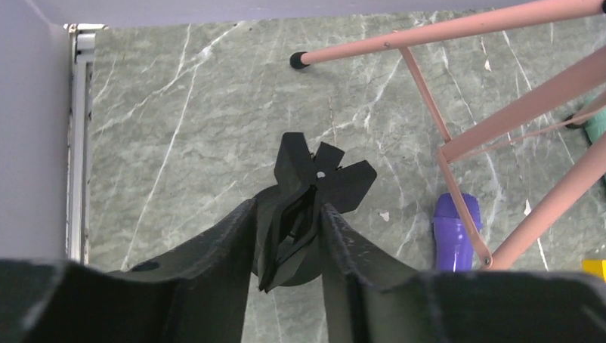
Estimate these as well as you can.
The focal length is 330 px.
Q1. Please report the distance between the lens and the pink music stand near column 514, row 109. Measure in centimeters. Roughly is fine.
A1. 25 cm

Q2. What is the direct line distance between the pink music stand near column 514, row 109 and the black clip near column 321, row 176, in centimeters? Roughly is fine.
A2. 18 cm

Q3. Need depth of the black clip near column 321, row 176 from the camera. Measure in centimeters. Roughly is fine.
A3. 15 cm

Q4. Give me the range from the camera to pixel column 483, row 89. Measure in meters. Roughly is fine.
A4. 0.43 m

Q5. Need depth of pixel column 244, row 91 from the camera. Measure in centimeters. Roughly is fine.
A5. 40 cm

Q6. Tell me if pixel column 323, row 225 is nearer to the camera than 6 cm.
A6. No

